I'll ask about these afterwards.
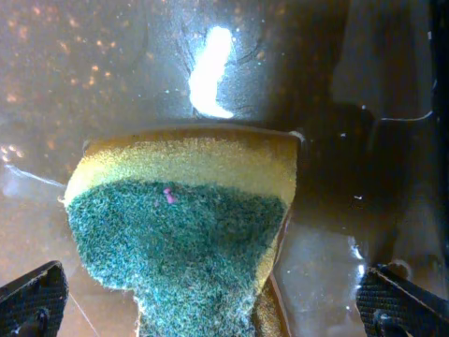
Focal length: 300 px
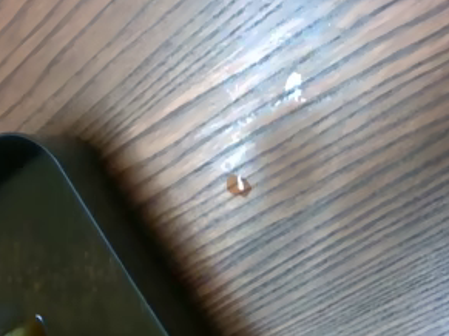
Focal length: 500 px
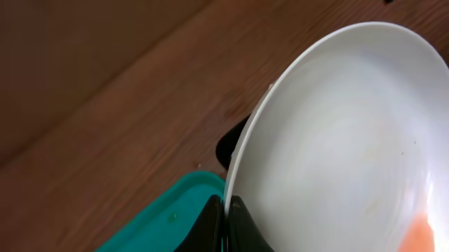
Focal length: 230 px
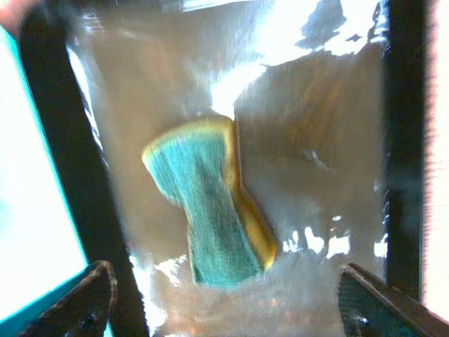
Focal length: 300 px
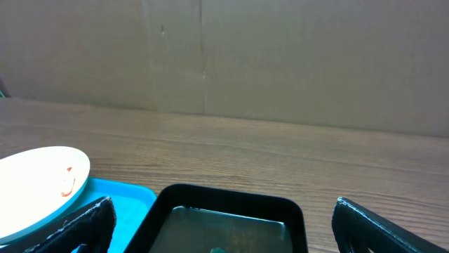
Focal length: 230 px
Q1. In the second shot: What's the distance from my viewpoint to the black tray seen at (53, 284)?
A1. about 10.1 inches

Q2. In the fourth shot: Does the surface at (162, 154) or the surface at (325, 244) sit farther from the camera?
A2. the surface at (325, 244)

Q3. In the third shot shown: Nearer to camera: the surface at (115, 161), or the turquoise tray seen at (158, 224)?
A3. the turquoise tray seen at (158, 224)

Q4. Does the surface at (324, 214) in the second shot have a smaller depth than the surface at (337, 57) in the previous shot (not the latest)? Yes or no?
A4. no

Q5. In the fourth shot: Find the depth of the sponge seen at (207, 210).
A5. about 6.8 inches

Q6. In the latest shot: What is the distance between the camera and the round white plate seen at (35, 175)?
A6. about 14.9 inches

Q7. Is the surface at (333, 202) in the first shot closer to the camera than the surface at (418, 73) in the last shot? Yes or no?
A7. yes

